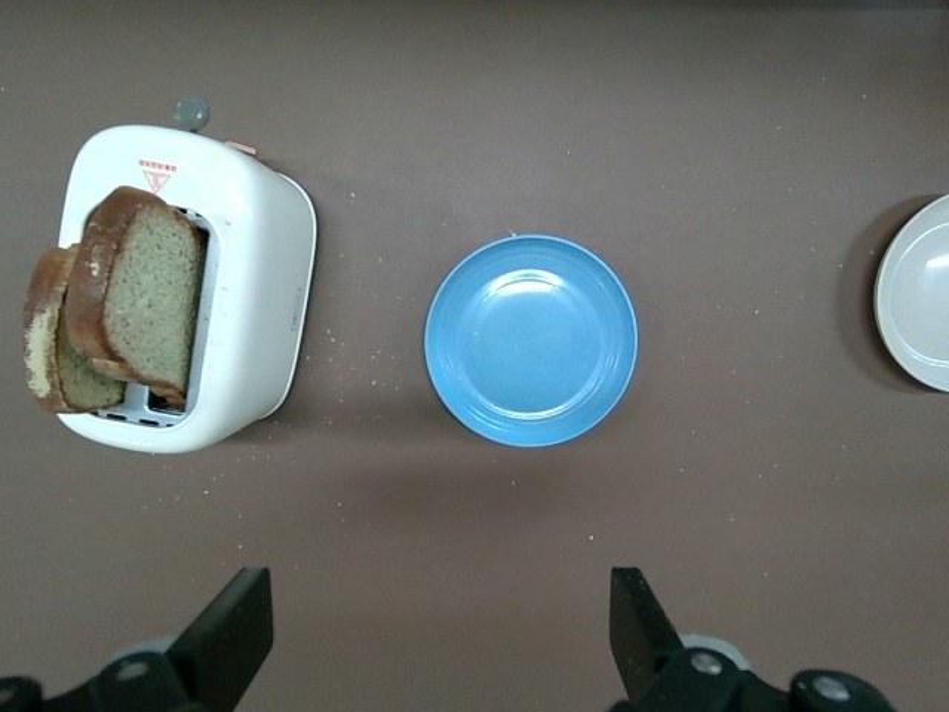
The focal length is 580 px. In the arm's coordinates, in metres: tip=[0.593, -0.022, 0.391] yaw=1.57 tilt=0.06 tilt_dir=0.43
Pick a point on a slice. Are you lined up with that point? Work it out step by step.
Slice: at (64, 381)
Spot straight below the gripper: (457, 368)
Gap right in the picture ≈ -0.223 m
Gap up in the picture ≈ 0.032 m, ignoring height (the point only appears below the landing spot because of the viewpoint)
Picture right, in the arm's axes = (cos(yaw), sin(yaw)) = (cos(1.57), sin(1.57)) = (0.001, 1.000)
Picture up, in the arm's axes = (-sin(yaw), cos(yaw)) = (-1.000, 0.001)
Move = gap right · picture right + gap up · picture up = -0.223 · (0.001, 1.000) + 0.032 · (-1.000, 0.001) = (-0.032, -0.223) m
Target = tip + move = (0.593, -0.022) + (-0.032, -0.223) = (0.561, -0.245) m
Distance to move = √((-0.032)² + (-0.223)²) = 0.225 m
Lined up (within 0.02 m)? 0.225 ≥ 0.02, so no
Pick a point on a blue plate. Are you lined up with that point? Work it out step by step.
Blue plate: at (531, 337)
Spot straight below the gripper: (457, 368)
Gap right in the picture ≈ 0.072 m
Gap up in the picture ≈ 0.027 m
Picture right, in the arm's axes = (cos(yaw), sin(yaw)) = (cos(1.57), sin(1.57)) = (0.001, 1.000)
Picture up, in the arm's axes = (-sin(yaw), cos(yaw)) = (-1.000, 0.001)
Move = gap right · picture right + gap up · picture up = 0.072 · (0.001, 1.000) + 0.027 · (-1.000, 0.001) = (-0.027, 0.072) m
Target = tip + move = (0.593, -0.022) + (-0.027, 0.072) = (0.566, 0.050) m
Distance to move = √((-0.027)² + 0.072²) = 0.077 m
Lined up (within 0.02 m)? 0.077 ≥ 0.02, so no
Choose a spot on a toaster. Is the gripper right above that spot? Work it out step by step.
Toaster: at (255, 215)
Spot straight below the gripper: (457, 368)
Gap right in the picture ≈ -0.131 m
Gap up in the picture ≈ 0.131 m
Picture right, in the arm's axes = (cos(yaw), sin(yaw)) = (cos(1.57), sin(1.57)) = (0.001, 1.000)
Picture up, in the arm's axes = (-sin(yaw), cos(yaw)) = (-1.000, 0.001)
Move = gap right · picture right + gap up · picture up = -0.131 · (0.001, 1.000) + 0.131 · (-1.000, 0.001) = (-0.131, -0.131) m
Target = tip + move = (0.593, -0.022) + (-0.131, -0.131) = (0.462, -0.153) m
Distance to move = √((-0.131)² + (-0.131)²) = 0.185 m
Lined up (within 0.02 m)? 0.185 ≥ 0.02, so no
